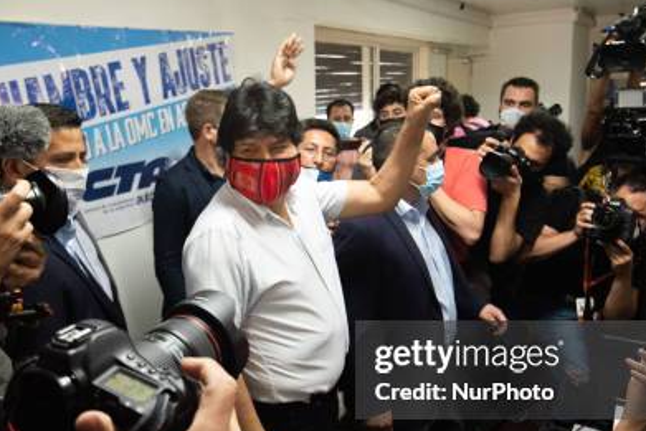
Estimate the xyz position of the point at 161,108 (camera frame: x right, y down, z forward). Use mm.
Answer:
(-853, -560, 2867)

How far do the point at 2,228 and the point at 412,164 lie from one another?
1.19 metres

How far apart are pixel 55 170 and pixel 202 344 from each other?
1154mm

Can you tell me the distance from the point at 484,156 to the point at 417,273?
2.36ft

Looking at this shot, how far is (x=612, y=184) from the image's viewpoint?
248 centimetres

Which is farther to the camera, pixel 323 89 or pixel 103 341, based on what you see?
pixel 323 89

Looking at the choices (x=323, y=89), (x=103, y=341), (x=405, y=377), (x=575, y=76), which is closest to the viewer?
(x=103, y=341)

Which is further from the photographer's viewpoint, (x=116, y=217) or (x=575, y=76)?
(x=575, y=76)

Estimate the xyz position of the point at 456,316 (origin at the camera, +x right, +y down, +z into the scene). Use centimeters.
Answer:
(50, 39, 214)

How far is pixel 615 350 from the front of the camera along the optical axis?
2.02 metres

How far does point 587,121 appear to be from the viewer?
310cm

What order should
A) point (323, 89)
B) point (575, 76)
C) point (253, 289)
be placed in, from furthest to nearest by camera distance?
point (575, 76) → point (323, 89) → point (253, 289)

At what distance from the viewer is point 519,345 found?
2461 mm

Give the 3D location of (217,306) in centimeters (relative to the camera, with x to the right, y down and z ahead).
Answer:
(-15, 13, 77)

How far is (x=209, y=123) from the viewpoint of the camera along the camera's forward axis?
247cm

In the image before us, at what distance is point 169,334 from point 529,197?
2155 millimetres

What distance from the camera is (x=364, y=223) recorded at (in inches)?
73.6

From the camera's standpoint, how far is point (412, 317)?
6.27ft

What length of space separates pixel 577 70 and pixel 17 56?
7.69 m

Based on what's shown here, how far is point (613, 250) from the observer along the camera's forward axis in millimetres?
2193

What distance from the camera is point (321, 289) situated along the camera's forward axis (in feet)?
4.83

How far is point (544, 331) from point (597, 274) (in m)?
0.32

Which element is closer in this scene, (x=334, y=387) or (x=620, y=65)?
(x=334, y=387)
